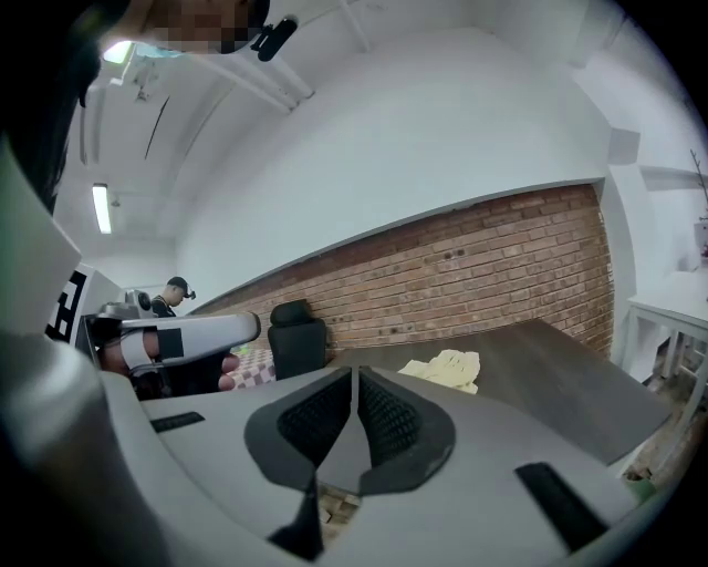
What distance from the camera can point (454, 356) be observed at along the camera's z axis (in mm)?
495

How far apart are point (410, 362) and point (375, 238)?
0.685 meters

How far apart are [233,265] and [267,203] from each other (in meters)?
0.691

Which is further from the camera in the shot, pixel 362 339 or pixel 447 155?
pixel 362 339

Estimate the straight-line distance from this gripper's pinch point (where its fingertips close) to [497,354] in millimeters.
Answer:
746

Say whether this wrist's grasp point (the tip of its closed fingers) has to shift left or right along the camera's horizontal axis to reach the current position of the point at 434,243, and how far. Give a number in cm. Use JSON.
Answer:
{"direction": "right", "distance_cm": 42.4}

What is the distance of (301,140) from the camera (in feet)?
3.106

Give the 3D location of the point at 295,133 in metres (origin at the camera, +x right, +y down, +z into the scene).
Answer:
(-0.447, -1.142, 0.963)

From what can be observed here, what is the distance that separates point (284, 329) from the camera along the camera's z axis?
114.8 cm

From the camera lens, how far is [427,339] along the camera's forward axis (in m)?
0.880

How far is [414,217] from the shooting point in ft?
2.486

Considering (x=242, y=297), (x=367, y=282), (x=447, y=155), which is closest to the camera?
(x=447, y=155)

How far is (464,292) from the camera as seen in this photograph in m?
0.783

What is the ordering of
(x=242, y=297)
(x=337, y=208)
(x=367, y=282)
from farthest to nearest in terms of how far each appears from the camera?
(x=242, y=297) > (x=367, y=282) > (x=337, y=208)

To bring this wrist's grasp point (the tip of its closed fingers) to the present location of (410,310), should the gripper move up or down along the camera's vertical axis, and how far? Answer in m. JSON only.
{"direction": "down", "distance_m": 0.089}

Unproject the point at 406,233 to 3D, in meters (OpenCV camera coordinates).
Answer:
(0.281, -0.288, 0.878)

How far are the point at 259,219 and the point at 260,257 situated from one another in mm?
300

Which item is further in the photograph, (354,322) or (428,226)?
(354,322)

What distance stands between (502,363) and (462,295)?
403 mm

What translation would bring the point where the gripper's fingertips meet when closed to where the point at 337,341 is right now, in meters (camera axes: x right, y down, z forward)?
(-0.115, 0.338, 1.020)

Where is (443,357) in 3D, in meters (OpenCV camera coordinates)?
(0.294, 0.242, 0.501)

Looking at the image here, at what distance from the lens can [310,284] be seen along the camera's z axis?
118.1 centimetres

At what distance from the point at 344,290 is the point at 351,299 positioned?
7.2cm

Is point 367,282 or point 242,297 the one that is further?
point 242,297

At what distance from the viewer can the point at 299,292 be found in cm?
123.4

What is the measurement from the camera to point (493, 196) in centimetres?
60.0

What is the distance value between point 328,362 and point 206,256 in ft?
6.438
